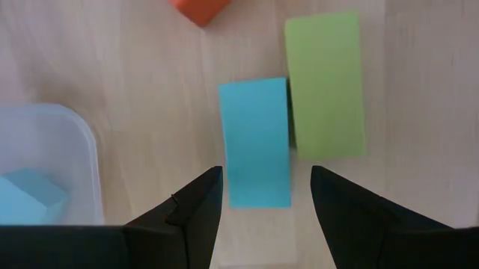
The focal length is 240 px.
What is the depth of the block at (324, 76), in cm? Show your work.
Real size ≈ 6.1 cm
Endpoints: (321, 15), (330, 158)
Size in pixels = √((330 - 321)² + (158 - 15)²) = 143 px
Distance = focal length × real size / size in pixels = 240 × 6.1 / 143 = 10.2 cm
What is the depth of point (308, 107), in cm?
10.7
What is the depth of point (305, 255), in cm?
14.1
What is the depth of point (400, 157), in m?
0.13
